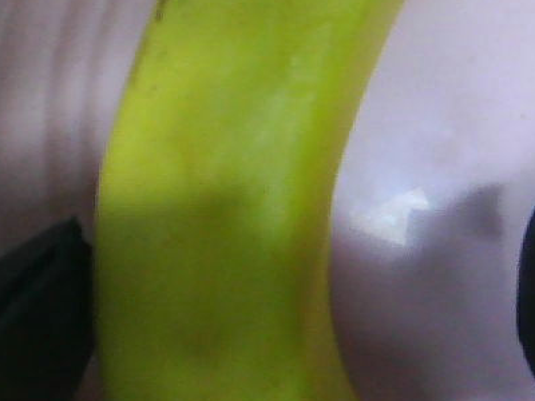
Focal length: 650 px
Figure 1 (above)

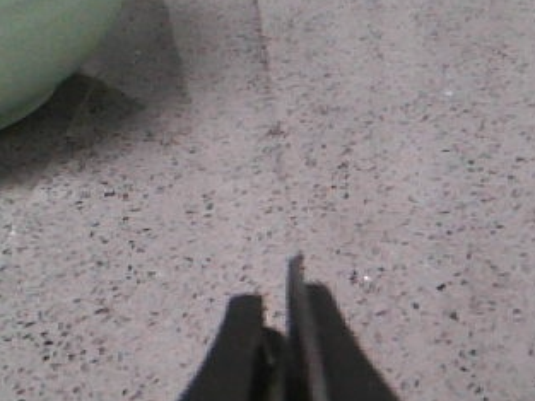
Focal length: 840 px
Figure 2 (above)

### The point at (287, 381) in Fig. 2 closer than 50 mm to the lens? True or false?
false

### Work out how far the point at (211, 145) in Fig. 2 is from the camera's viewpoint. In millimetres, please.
Roughly 305 mm from the viewpoint.

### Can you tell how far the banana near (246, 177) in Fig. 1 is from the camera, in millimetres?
Depth: 99 mm.

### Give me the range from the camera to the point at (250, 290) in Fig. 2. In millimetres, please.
Roughly 237 mm.

